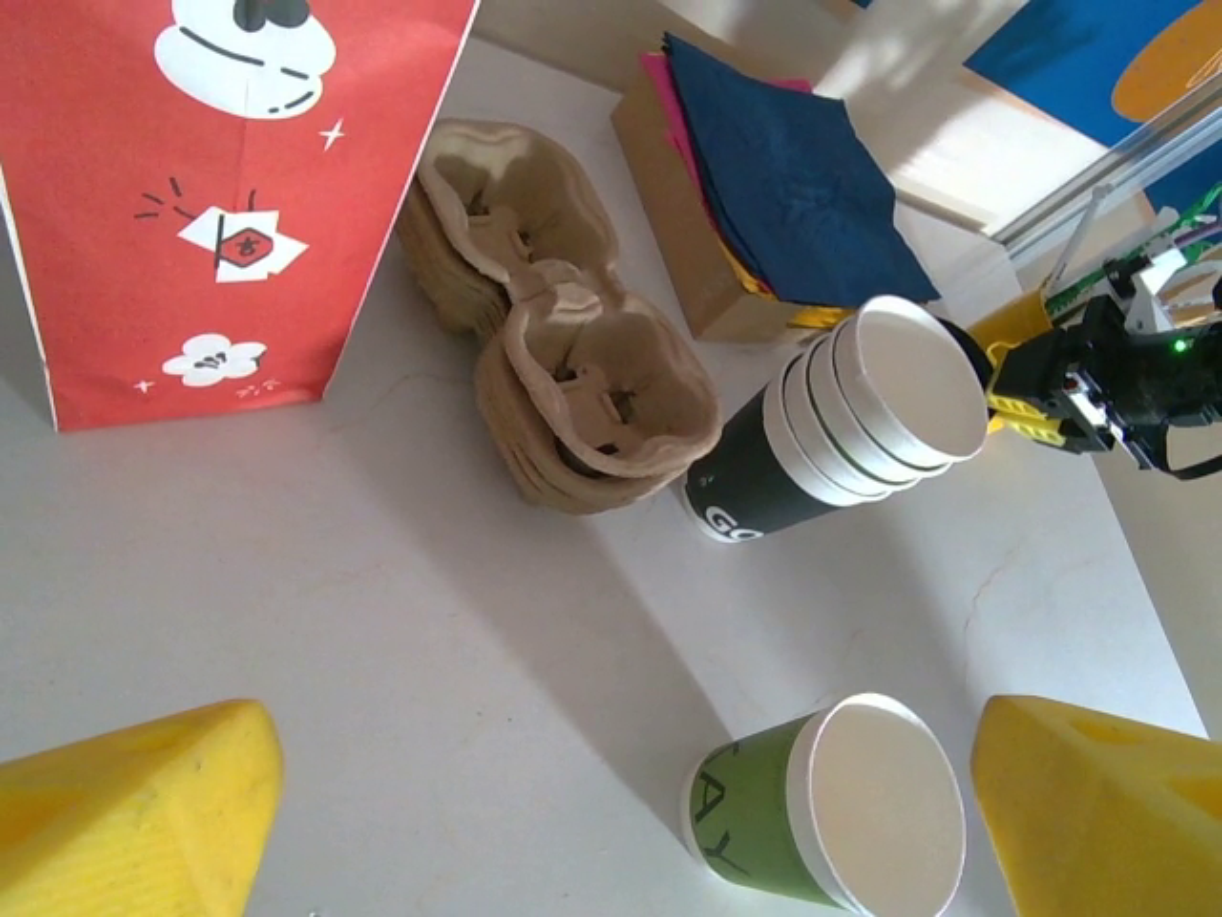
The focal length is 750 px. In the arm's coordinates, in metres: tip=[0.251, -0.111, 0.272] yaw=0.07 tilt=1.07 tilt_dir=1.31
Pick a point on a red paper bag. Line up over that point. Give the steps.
Red paper bag: pixel (210, 153)
Where the gripper would land: (283, 840)
Error right in the picture ≈ -0.079 m
Error up in the picture ≈ 0.158 m
Picture right, in the arm's axes = (cos(yaw), sin(yaw)) = (cos(0.07), sin(0.07)) = (0.998, 0.070)
Picture up, in the arm's axes = (-sin(yaw), cos(yaw)) = (-0.070, 0.998)
Move = error right × picture right + error up × picture up = -0.079 × (0.998, 0.070) + 0.158 × (-0.070, 0.998) = (-0.090, 0.152) m
Goal = tip + move = (0.251, -0.111) + (-0.090, 0.152) = (0.161, 0.041) m
Distance to move = √((-0.090)² + 0.152²) = 0.177 m
Lined up to begin with (within 0.02 m)? 0.177 ≥ 0.02, so no
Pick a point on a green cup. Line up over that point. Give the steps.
Green cup: pixel (833, 807)
Where the gripper would land: (283, 840)
Error right in the picture ≈ 0.196 m
Error up in the picture ≈ 0.013 m
Picture right, in the arm's axes = (cos(yaw), sin(yaw)) = (cos(0.07), sin(0.07)) = (0.998, 0.070)
Picture up, in the arm's axes = (-sin(yaw), cos(yaw)) = (-0.070, 0.998)
Move = error right × picture right + error up × picture up = 0.196 × (0.998, 0.070) + 0.013 × (-0.070, 0.998) = (0.195, 0.027) m
Goal = tip + move = (0.251, -0.111) + (0.195, 0.027) = (0.446, -0.084) m
Distance to move = √(0.195² + 0.027²) = 0.197 m
Lined up to begin with (within 0.02 m)? 0.197 ≥ 0.02, so no
